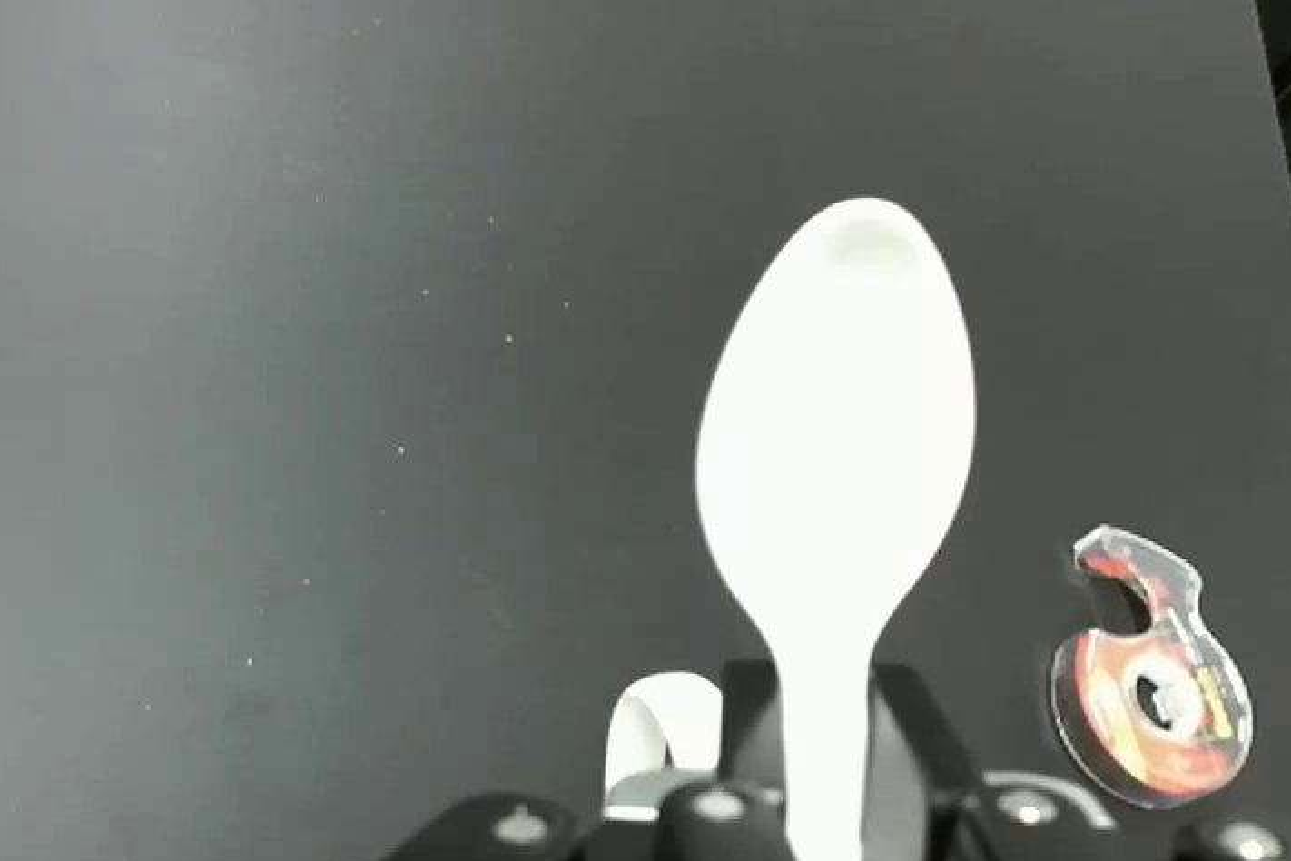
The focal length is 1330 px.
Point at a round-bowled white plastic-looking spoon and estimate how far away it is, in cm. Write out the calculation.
Location: (836, 436)
Edges: (701, 520), (920, 576)
Size in the image = sqrt((920 - 701)^2 + (576 - 520)^2) = 226 px
True size ≈ 2.9 cm
Distance from the camera = focal length * true size / size in the image = 1330 * 2.9 / 226 = 17.1 cm
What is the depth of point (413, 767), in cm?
37.3
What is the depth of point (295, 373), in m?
0.404
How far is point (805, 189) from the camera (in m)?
0.491
